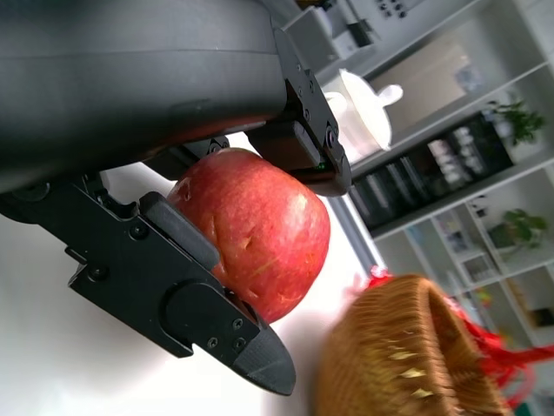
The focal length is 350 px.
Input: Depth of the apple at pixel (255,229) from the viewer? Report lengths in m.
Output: The depth is 0.126 metres.
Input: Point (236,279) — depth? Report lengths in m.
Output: That's 0.118 metres.
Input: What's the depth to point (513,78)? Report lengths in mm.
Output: It's roughly 2728 millimetres from the lens.
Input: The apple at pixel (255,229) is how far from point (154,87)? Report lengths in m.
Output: approx 0.069 metres
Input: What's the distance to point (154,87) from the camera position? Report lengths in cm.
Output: Approximately 6.6 centimetres.
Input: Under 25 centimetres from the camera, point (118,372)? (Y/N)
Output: Y.
